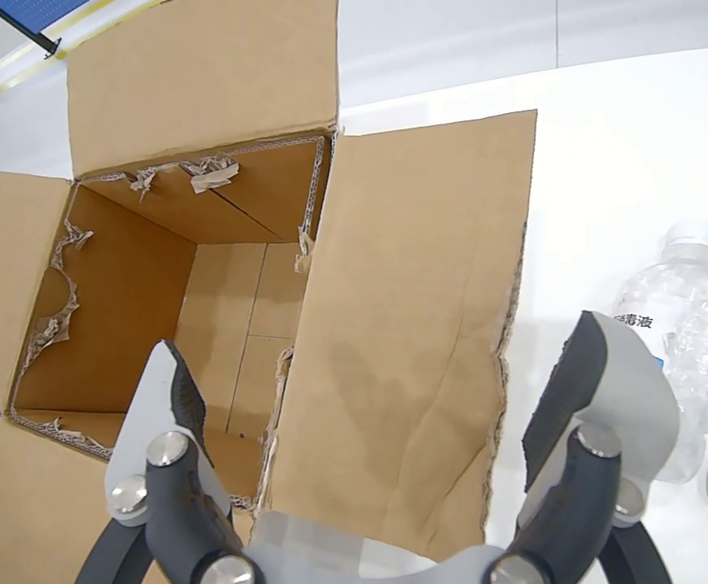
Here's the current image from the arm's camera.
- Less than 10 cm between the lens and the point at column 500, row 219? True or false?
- False
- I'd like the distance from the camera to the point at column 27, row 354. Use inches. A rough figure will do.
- It's 14 in away.
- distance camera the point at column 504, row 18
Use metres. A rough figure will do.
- It's 1.20 m away.
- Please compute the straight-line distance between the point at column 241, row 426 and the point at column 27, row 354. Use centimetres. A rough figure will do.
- Roughly 20 cm in a straight line.
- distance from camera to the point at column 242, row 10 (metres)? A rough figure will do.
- 0.29 m from the camera.
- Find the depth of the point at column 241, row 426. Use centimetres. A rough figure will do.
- Depth: 43 cm.
